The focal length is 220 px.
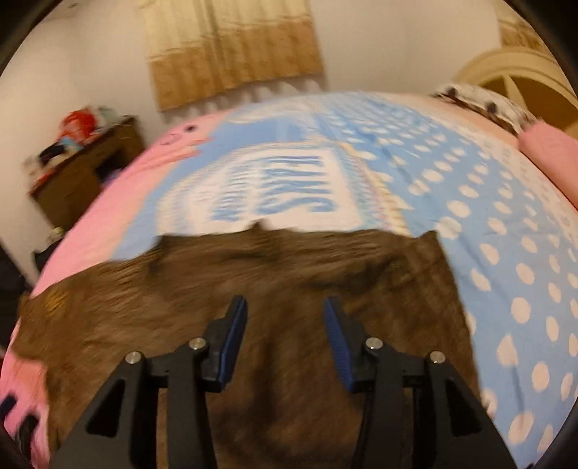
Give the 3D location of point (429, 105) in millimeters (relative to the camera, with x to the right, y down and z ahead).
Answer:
(622, -597, 639)

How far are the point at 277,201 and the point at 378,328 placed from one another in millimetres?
191

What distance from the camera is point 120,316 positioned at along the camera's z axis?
174mm

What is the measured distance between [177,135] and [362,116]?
706mm

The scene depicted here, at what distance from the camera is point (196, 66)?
1284mm

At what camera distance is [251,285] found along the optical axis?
0.182m

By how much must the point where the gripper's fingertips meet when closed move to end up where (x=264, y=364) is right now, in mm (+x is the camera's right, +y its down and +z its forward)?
(-13, 40, 0)

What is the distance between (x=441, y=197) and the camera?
22.6 centimetres

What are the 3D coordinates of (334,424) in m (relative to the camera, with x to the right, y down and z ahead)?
(0.031, 0.105, 0.098)

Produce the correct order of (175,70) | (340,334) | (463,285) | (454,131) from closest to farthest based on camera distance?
(340,334)
(463,285)
(454,131)
(175,70)

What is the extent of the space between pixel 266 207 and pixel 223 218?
0.056 metres

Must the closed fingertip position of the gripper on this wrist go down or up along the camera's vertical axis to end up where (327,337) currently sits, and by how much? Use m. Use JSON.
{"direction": "down", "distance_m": 0.024}

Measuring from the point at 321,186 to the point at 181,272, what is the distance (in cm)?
20.2

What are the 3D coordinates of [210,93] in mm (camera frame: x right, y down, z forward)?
(-611, -1305, 1479)

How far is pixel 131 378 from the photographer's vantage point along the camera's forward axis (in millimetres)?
52

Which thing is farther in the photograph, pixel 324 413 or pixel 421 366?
pixel 324 413

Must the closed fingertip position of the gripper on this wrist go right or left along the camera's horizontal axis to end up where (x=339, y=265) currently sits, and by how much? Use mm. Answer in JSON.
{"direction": "right", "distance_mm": 44}

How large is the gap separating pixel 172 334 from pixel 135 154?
2.145 metres

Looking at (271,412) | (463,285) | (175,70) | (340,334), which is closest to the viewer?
(340,334)

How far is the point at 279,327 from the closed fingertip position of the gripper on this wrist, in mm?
27

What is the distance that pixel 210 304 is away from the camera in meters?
0.172

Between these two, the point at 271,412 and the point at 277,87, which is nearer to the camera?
the point at 271,412

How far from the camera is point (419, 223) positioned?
20.3 centimetres

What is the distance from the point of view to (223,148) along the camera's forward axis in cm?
48.1

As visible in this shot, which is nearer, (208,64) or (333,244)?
(333,244)

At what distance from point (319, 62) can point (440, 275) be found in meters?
1.942

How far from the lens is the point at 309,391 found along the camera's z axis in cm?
11.4
